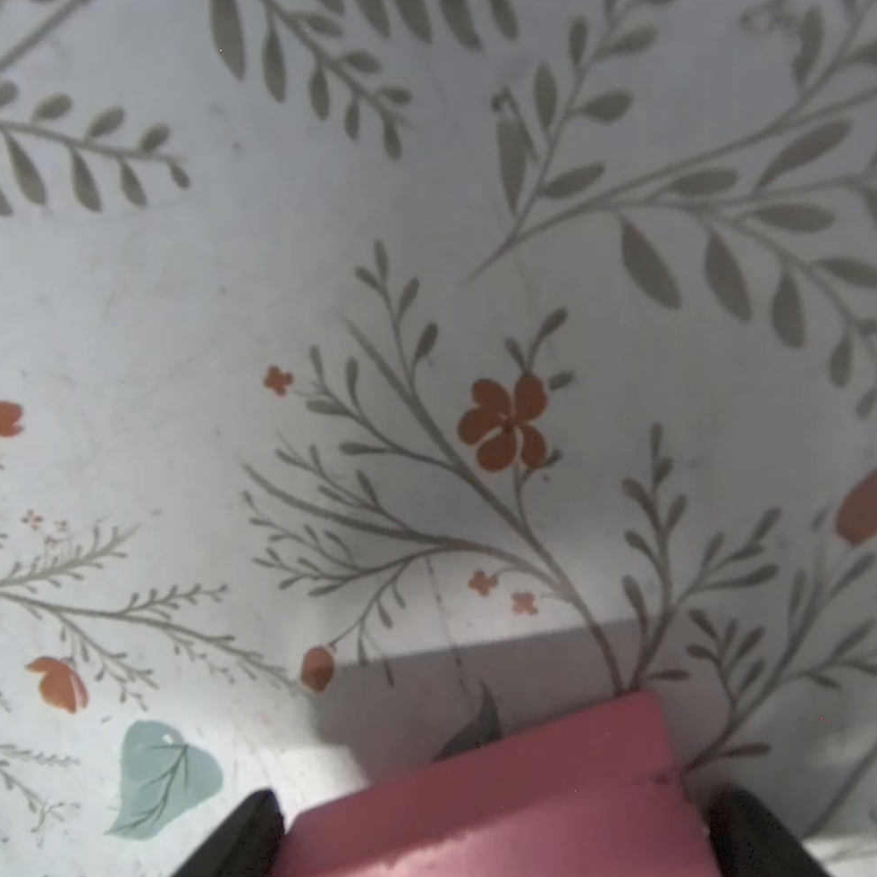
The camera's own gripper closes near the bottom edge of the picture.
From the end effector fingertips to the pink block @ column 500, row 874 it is 13 mm.
